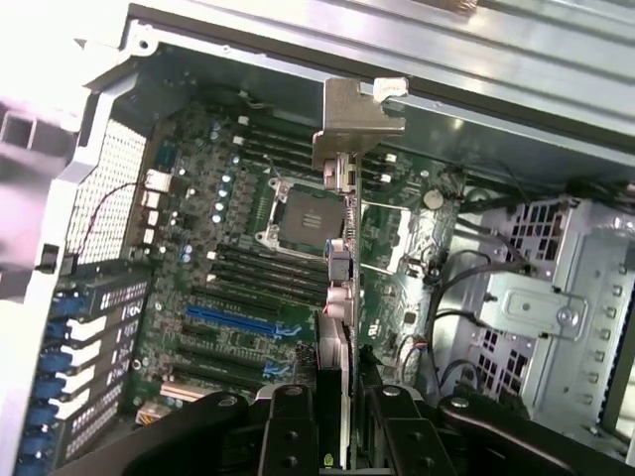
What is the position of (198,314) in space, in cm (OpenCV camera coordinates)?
(-11.6, 7.1, 38.5)

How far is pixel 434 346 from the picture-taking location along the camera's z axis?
409 mm

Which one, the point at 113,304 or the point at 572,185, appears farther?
the point at 572,185

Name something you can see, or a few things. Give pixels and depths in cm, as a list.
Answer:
- motherboard (212, 213): 39.2 cm
- gpu (337, 262): 14.8 cm

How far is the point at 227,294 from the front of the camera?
0.393 meters

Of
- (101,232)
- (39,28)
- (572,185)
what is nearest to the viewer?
(101,232)

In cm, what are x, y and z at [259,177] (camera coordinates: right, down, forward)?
(-5.7, -6.6, 39.2)

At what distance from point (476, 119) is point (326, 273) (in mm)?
204

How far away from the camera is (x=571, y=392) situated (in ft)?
1.065

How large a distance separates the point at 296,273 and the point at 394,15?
29.1cm

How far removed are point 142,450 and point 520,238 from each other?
0.394 m

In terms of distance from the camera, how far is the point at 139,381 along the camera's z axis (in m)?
0.395

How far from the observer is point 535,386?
0.325 metres

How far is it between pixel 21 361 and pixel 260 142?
10.29 inches

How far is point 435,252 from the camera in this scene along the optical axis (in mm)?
396

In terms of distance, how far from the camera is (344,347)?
0.446ft

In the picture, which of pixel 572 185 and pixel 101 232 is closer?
pixel 101 232

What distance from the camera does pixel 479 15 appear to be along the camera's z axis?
1.358ft
